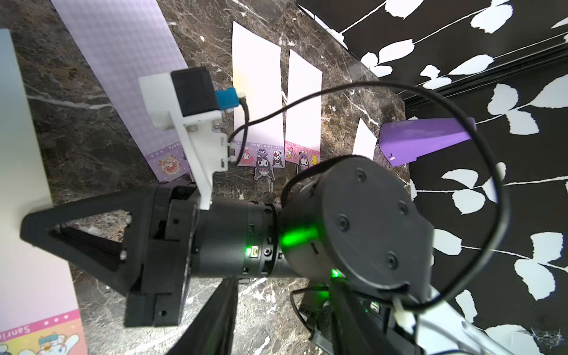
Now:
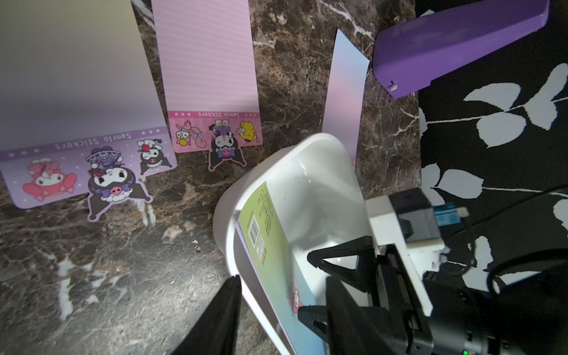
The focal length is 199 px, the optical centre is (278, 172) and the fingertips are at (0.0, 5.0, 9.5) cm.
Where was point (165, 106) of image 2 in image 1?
[285, 138]
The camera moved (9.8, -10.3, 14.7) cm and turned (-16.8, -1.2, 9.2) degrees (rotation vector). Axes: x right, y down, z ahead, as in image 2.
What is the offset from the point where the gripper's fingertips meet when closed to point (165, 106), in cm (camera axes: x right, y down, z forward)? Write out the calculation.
In image 1: (285, 138)
Lens distortion: small
With the camera's turn undone = (285, 138) rotated by (16.8, 1.2, -9.2) degrees = (279, 72)
Shift in x = 279 - 165 = 114 px
Pixels from centre = 279 - 278 = 1 px
Depth = (focal length × move right - pixels from centre × move ahead) / shift = (199 × 9.8 - 1 × 14.7) / 114 = (1950.2 - 14.7) / 114 = 1935.5 / 114 = 17.0 cm
Right of the camera ≈ -9.6 cm
Down from the camera ≈ -5.3 cm
Offset = (right, down, depth) - fingertips = (-9.6, -5.3, 17.0) - (0.0, 5.0, 9.5) = (-9.6, -10.3, 7.5) cm
Between the fingers? no
